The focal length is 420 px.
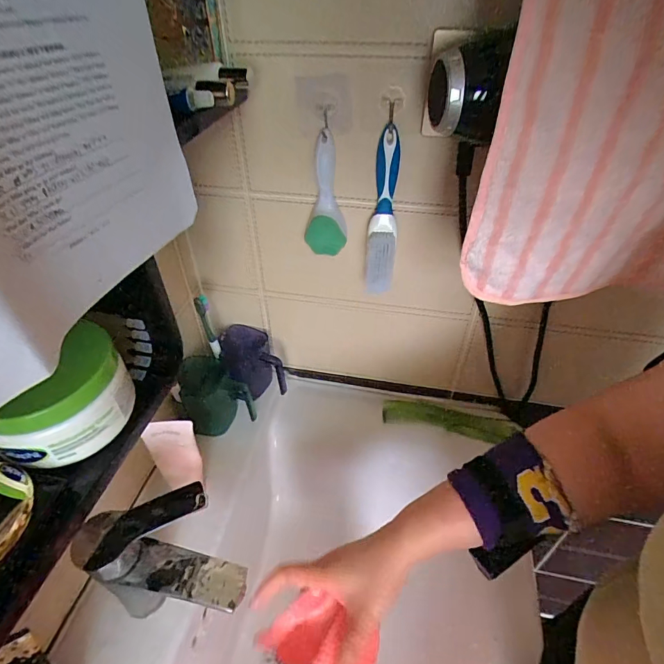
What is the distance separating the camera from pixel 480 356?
1.995 feet

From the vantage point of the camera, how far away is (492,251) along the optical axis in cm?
31.3

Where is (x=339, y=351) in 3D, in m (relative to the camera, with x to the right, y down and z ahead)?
(0.012, 0.032, 0.667)

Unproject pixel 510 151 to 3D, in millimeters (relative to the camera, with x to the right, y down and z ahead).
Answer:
(116, -118, 271)

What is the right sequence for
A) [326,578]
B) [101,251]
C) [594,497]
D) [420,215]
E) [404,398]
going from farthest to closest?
1. [404,398]
2. [420,215]
3. [326,578]
4. [594,497]
5. [101,251]

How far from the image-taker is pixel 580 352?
561 millimetres

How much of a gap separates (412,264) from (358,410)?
0.838ft

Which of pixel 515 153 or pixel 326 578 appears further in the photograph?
pixel 326 578

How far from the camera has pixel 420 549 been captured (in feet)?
1.225

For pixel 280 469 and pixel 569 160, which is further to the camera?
pixel 280 469

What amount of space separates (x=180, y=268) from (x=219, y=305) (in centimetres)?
8.4

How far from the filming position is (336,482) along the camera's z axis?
611mm

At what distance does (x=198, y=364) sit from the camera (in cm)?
61.7

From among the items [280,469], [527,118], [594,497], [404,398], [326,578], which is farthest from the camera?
[404,398]

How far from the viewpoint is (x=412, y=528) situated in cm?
38.0

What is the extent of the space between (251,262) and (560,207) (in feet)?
1.346

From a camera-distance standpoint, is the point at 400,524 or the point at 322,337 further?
the point at 322,337

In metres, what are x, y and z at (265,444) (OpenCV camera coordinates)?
(-0.098, 0.166, 0.616)

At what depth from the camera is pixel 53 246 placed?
0.179m

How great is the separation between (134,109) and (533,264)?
0.279 meters

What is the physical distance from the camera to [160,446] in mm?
484

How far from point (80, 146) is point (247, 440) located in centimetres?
49.3

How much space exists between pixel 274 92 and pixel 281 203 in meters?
0.123
